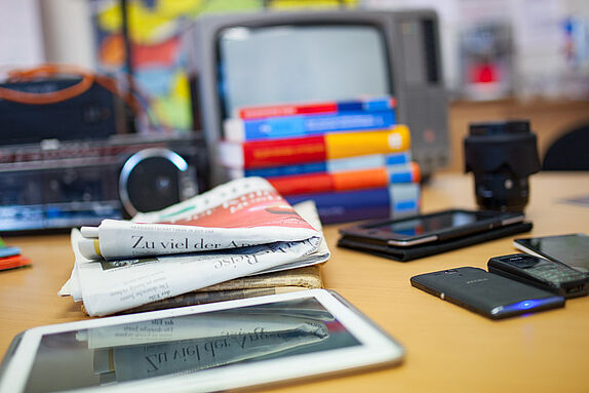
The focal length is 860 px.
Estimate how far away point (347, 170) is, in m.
1.04
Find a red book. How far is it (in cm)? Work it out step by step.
Pixel: (312, 148)
Endpoints: (220, 156), (408, 138)
Size in pixels = √((408 − 220)² + (156 − 138)²) = 189 px
Physical size ≈ 22.6 cm
Distance from the camera = focal length × physical size / size in pixels = 860 × 22.6 / 189 = 102.8 cm
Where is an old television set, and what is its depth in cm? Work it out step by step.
Pixel: (321, 69)
Endpoints: (188, 56), (440, 77)
Size in pixels = √((440 − 188)² + (77 − 56)²) = 253 px
Physical size ≈ 38.9 cm
Distance from the camera = focal length × physical size / size in pixels = 860 × 38.9 / 253 = 132.2 cm
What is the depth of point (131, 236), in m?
0.78
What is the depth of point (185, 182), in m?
1.07
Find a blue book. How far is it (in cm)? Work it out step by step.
Pixel: (328, 166)
Endpoints: (232, 174), (410, 158)
Size in pixels = √((410 − 232)² + (174 − 158)²) = 179 px
Physical size ≈ 21.6 cm
Distance from the camera = focal length × physical size / size in pixels = 860 × 21.6 / 179 = 103.8 cm
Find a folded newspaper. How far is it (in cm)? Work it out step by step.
Pixel: (193, 247)
Endpoints: (60, 290), (318, 219)
Size in pixels = √((318 − 60)² + (290 − 219)²) = 268 px
Physical size ≈ 24.3 cm
Distance from the camera = focal length × physical size / size in pixels = 860 × 24.3 / 268 = 78.0 cm
